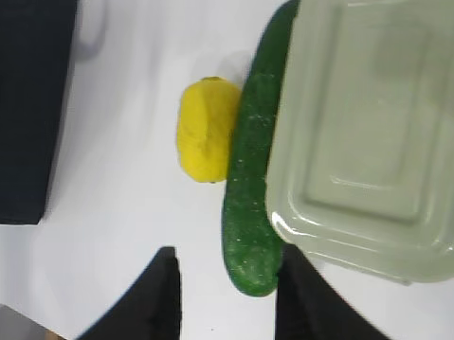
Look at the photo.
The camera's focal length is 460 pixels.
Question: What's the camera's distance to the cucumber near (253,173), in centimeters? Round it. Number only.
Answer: 27

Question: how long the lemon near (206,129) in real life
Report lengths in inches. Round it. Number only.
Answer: 3

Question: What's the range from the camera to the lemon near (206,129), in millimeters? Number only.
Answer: 285

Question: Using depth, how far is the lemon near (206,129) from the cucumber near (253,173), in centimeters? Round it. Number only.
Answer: 4

